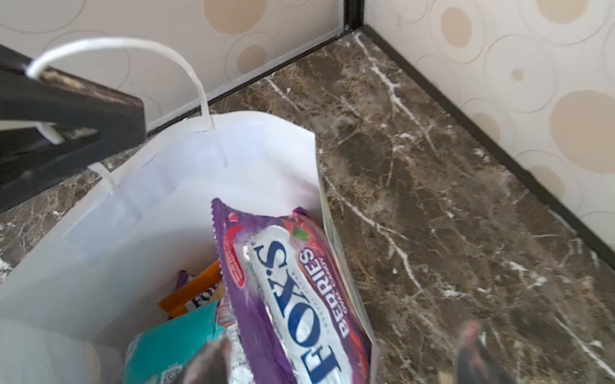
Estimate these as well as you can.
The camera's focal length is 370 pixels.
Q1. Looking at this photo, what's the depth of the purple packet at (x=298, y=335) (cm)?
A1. The purple packet at (x=298, y=335) has a depth from the camera of 20.0 centimetres.

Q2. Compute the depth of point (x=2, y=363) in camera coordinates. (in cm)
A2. In this image, the depth of point (x=2, y=363) is roughly 19.1 centimetres.

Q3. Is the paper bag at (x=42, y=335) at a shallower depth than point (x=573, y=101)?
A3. yep

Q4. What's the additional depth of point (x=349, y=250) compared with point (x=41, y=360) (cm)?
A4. The camera's distance to point (x=349, y=250) is greater than its distance to point (x=41, y=360) by 24.9 centimetres.

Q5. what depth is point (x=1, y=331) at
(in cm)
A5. Point (x=1, y=331) lies at roughly 19.7 centimetres from the camera.

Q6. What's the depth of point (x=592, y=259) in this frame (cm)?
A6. From the lens, point (x=592, y=259) is about 44.0 centimetres away.

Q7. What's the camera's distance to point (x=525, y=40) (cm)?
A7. The z-distance from the camera to point (x=525, y=40) is 42.0 centimetres.

